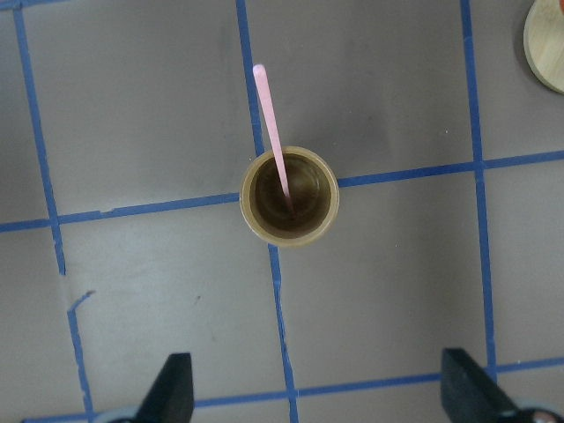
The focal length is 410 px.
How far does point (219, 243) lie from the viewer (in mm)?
440

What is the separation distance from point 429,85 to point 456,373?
359 mm

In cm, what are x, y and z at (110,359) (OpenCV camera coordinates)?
(-19.1, 16.3, 45.0)

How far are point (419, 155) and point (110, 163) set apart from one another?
1.074 ft

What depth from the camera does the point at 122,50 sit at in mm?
429

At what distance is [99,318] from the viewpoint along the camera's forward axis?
1.468 ft

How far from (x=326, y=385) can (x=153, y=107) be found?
35.3cm

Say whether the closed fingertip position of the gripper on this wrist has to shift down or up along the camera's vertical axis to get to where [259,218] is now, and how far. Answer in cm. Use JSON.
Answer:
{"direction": "up", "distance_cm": 5.2}

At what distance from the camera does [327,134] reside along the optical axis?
0.43 m

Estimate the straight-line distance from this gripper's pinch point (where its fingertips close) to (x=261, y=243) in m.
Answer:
0.28

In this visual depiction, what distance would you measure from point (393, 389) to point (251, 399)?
0.16 metres

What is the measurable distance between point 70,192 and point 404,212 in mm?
357

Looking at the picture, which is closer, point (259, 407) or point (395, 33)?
point (395, 33)

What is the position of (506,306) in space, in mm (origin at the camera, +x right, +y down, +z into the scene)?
(239, 102, 440)

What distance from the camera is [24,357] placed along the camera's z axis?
1.481 ft

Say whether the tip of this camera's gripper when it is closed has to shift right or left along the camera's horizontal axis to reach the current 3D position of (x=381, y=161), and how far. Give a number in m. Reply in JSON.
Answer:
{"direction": "right", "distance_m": 0.091}

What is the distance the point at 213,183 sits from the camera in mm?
436

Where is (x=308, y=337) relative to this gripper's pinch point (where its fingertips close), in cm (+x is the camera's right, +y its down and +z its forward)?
(1.5, 7.9, 28.5)

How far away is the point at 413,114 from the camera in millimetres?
428

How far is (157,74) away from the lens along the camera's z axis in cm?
43.0

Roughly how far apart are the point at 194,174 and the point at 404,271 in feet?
0.81

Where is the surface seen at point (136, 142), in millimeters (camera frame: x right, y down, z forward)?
(-157, -73, 435)

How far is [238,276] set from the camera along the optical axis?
1.451 feet
